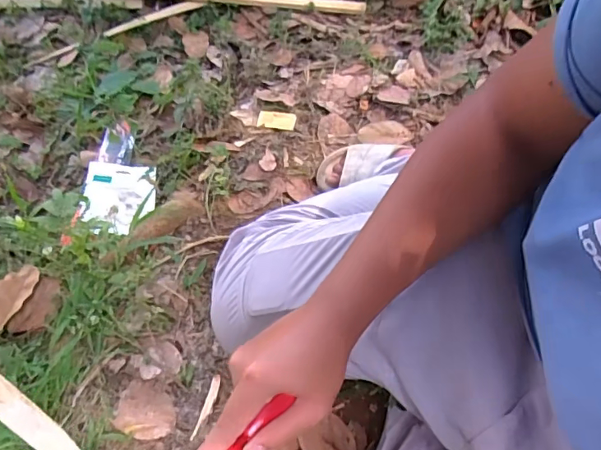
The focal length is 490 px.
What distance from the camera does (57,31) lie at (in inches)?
57.69

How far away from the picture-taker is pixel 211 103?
3.775 ft

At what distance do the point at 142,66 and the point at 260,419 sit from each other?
1183 mm

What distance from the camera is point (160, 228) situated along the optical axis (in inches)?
33.66

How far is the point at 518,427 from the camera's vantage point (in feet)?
1.354

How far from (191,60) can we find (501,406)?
1211 millimetres

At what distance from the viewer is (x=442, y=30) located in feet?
3.476

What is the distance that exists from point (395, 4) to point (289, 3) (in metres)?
0.307

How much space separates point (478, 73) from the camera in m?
1.051

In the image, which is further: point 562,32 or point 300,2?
point 300,2

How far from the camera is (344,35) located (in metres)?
1.281

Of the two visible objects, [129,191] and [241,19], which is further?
[241,19]

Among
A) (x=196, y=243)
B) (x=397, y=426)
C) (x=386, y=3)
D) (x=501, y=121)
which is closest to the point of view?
(x=501, y=121)

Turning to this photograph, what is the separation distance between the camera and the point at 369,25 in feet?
4.234

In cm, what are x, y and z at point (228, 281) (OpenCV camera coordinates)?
(-9.0, 7.1, 61.6)

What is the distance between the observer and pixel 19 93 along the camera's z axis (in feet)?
4.098

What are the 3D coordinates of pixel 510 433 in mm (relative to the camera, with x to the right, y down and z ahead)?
(179, 177, 412)

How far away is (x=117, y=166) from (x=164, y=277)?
0.334 m

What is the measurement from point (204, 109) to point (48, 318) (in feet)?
1.949

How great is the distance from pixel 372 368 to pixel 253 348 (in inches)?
5.82

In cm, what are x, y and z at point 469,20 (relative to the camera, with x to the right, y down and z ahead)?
(38.6, -46.6, 110.4)

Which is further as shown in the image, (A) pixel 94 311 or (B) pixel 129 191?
(B) pixel 129 191

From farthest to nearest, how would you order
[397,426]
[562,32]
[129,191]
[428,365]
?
1. [129,191]
2. [397,426]
3. [428,365]
4. [562,32]
